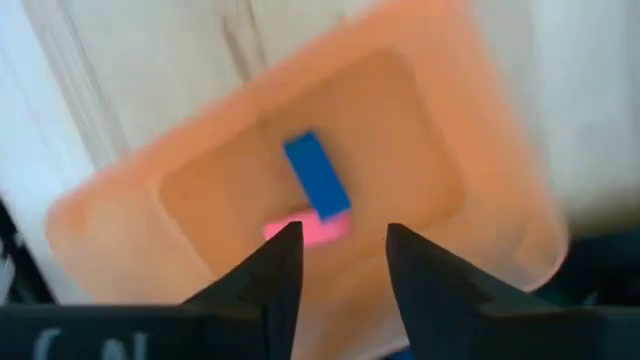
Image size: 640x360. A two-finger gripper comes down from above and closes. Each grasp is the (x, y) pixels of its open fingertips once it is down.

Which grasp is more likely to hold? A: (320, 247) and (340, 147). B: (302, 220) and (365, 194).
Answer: B

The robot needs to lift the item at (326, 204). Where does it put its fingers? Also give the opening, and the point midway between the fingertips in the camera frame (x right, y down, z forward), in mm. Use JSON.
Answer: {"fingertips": [[287, 191], [355, 163]], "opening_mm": 43, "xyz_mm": [0, -1, 186]}

